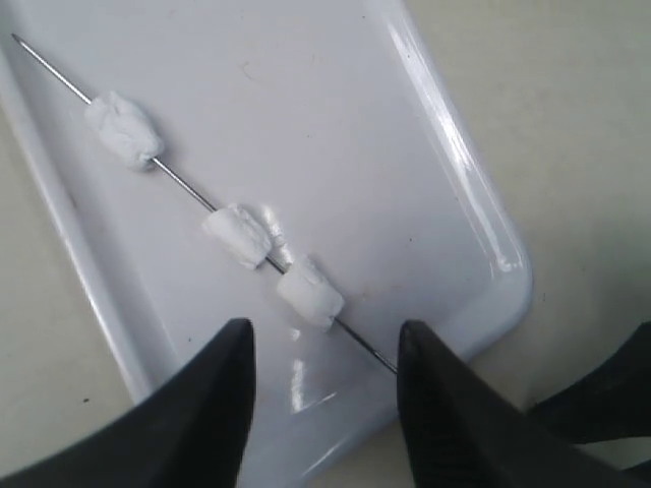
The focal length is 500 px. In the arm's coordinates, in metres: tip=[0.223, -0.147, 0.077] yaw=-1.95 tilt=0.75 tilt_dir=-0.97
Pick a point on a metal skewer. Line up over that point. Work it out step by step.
Metal skewer: at (18, 40)
Spot straight below the gripper: (230, 351)
Error right in the image ≈ -0.082 m
Error up in the image ≈ 0.109 m
Image right, in the arm's axes = (cos(yaw), sin(yaw)) = (cos(-1.95), sin(-1.95)) = (-0.370, -0.929)
Image up, in the arm's axes = (-sin(yaw), cos(yaw)) = (0.929, -0.370)
Move = error right · image right + error up · image up = -0.082 · (-0.370, -0.929) + 0.109 · (0.929, -0.370) = (0.132, 0.036) m
Goal = tip + move = (0.223, -0.147) + (0.132, 0.036) = (0.355, -0.111) m
Length of the move = √(0.132² + 0.036²) = 0.137 m
Already lined up (within 0.02 m)? 0.137 ≥ 0.02, so no
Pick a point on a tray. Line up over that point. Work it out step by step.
Tray: at (306, 112)
Spot straight below the gripper: (230, 351)
Error right in the image ≈ 0.032 m
Error up in the image ≈ 0.107 m
Image right, in the arm's axes = (cos(yaw), sin(yaw)) = (cos(-1.95), sin(-1.95)) = (-0.370, -0.929)
Image up, in the arm's axes = (-sin(yaw), cos(yaw)) = (0.929, -0.370)
Move = error right · image right + error up · image up = 0.032 · (-0.370, -0.929) + 0.107 · (0.929, -0.370) = (0.088, -0.069) m
Goal = tip + move = (0.223, -0.147) + (0.088, -0.069) = (0.311, -0.216) m
Length of the move = √(0.088² + (-0.069)²) = 0.112 m
Already lined up (within 0.02 m)? 0.112 ≥ 0.02, so no
